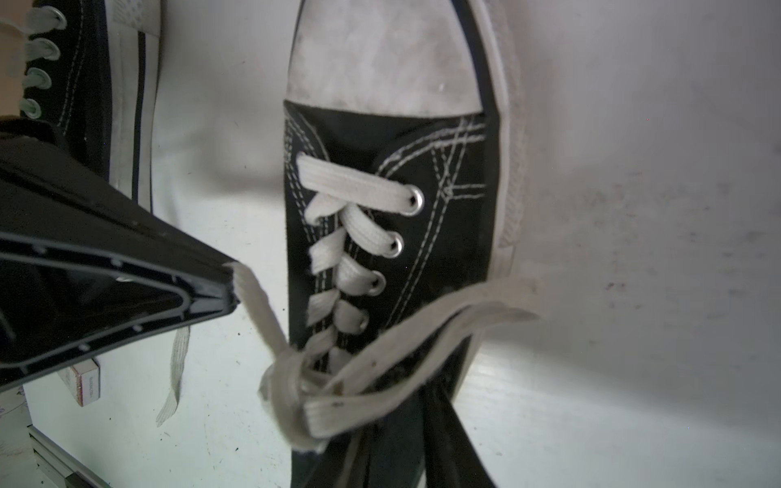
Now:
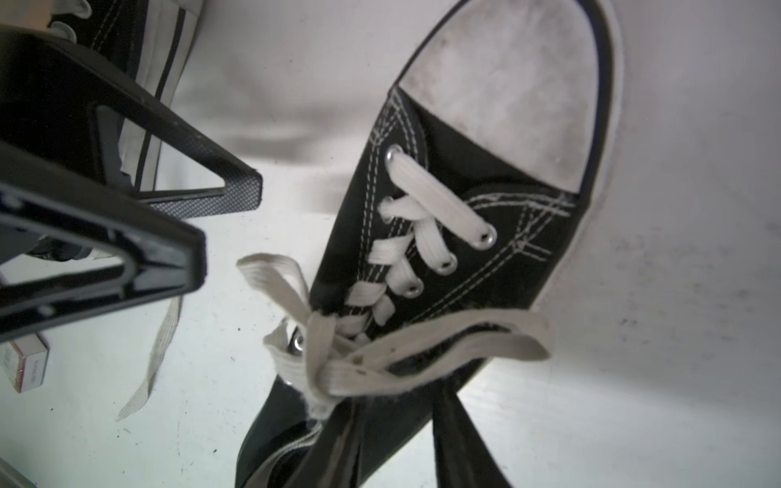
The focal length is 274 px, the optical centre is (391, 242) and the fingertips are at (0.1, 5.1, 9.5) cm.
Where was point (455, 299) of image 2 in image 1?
[418, 277]
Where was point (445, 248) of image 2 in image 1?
[379, 229]
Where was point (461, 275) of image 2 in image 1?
[412, 250]
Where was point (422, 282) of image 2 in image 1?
[380, 273]
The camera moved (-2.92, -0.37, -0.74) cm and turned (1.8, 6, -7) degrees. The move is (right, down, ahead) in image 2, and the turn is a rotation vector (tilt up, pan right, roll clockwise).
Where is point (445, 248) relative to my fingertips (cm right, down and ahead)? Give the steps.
In image 1: (379, 229)
Lens distortion: small
With the camera's turn undone = (379, 229) rotated by (-1.8, -6, 7) degrees = (351, 234)
Disparity in x = 351 - 445 = -94 px
Pixels from centre = 351 - 391 = -40 px
Depth = (focal length * move right - pixels from centre * move ahead) / disparity = (274 * (-2.92) - (-40) * (-0.74)) / (-94) = (-800.08 - 29.6) / (-94) = -829.68 / (-94) = 8.8 cm
Right of the camera = (x - centre x) * depth / focal length = (445 - 391) * 8.8 / 274 = 1.7 cm
Down from the camera = (y - centre y) * depth / focal length = (248 - 242) * 8.8 / 274 = 0.2 cm
Offset = (right, down, depth) - fingertips = (1.7, 0.2, 8.8) - (0.1, 5.1, 9.5) = (1.6, -4.9, -0.7) cm
Would closing now pinch that exact spot? no
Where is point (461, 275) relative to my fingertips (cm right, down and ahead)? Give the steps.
In image 1: (412, 250)
Lens distortion: small
With the camera's turn undone = (412, 250) rotated by (-1.8, -6, 7) degrees = (382, 259)
Disparity in x = 382 - 461 = -79 px
Pixels from centre = 382 - 391 = -9 px
Depth = (focal length * move right - pixels from centre * move ahead) / disparity = (274 * (-2.92) - (-9) * (-0.74)) / (-79) = (-800.08 - 6.66) / (-79) = -806.74 / (-79) = 10.2 cm
Right of the camera = (x - centre x) * depth / focal length = (461 - 391) * 10.2 / 274 = 2.6 cm
Down from the camera = (y - centre y) * depth / focal length = (275 - 242) * 10.2 / 274 = 1.2 cm
Offset = (right, down, depth) - fingertips = (2.6, 1.2, 10.2) - (0.1, 5.1, 9.5) = (2.5, -3.9, 0.7) cm
Would closing now pinch that exact spot? no
